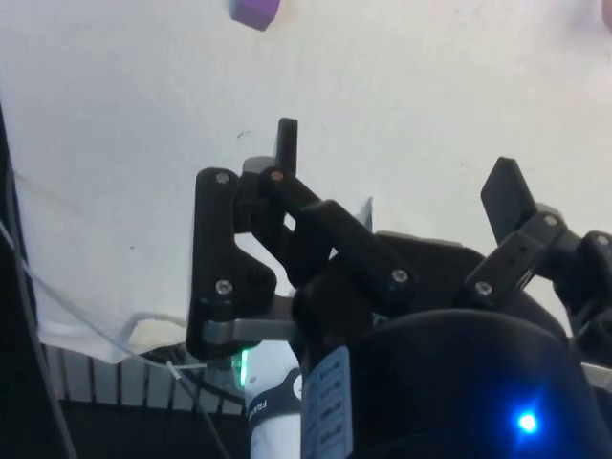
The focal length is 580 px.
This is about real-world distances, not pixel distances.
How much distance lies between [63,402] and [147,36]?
653mm

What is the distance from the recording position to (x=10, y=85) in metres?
0.528

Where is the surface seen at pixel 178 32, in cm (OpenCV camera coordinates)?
(-10.9, -17.4, 49.4)

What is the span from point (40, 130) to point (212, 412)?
1.863 ft

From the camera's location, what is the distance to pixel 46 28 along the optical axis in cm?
49.0

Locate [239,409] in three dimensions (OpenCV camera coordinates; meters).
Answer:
(-0.112, 0.279, 0.958)

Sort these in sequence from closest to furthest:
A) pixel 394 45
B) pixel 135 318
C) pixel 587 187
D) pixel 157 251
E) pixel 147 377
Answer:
1. pixel 394 45
2. pixel 587 187
3. pixel 157 251
4. pixel 135 318
5. pixel 147 377

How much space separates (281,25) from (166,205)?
0.787 feet

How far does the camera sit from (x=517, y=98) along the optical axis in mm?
543

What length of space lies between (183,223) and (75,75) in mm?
194

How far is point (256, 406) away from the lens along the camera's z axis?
66.5cm

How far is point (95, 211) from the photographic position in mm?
637

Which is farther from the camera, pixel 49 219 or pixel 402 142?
pixel 49 219

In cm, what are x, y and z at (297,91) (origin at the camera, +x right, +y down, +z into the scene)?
(-0.9, -13.6, 53.4)

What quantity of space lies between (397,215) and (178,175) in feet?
0.789

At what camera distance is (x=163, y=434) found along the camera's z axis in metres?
0.937

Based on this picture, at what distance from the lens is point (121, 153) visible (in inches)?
22.93

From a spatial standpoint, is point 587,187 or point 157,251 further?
point 157,251

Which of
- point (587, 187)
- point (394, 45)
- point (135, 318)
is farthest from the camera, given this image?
point (135, 318)

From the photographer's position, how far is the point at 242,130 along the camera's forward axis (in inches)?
22.18

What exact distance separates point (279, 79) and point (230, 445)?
0.643m

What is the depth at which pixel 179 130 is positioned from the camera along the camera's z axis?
1.846 feet

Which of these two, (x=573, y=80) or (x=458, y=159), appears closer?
(x=573, y=80)
